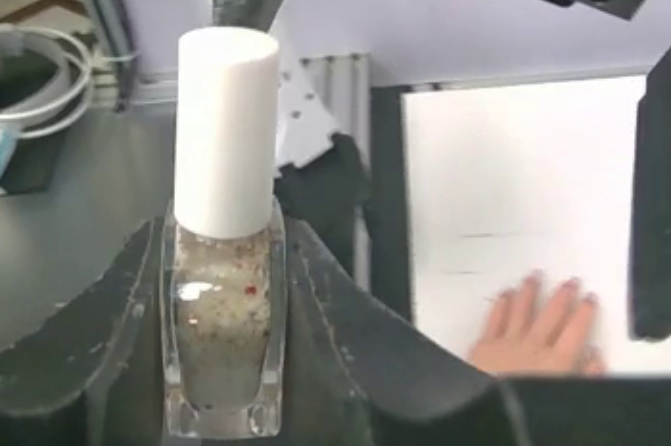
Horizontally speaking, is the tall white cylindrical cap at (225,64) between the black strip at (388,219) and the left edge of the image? yes
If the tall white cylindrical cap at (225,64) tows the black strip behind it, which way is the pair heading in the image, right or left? left
